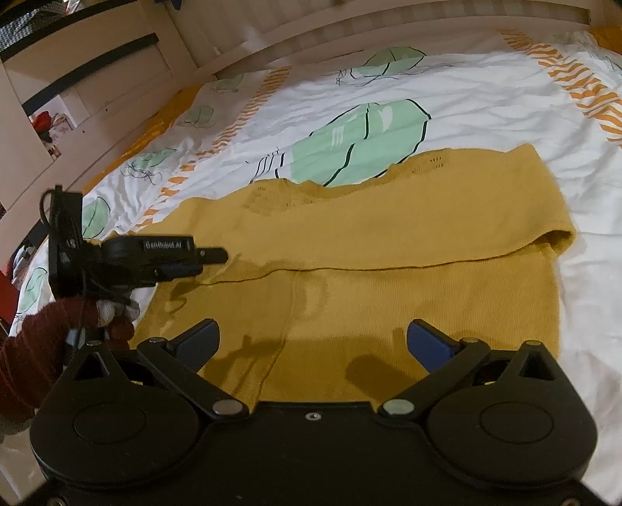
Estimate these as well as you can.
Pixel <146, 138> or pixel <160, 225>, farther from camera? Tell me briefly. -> That would be pixel <146, 138>.
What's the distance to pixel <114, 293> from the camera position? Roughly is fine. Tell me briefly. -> 7 inches, roughly.
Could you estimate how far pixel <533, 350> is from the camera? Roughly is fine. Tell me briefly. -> About 3 inches.
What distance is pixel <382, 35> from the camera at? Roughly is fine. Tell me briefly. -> I'd estimate 32 inches.
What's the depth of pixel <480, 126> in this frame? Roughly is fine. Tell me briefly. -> I'd estimate 12 inches.
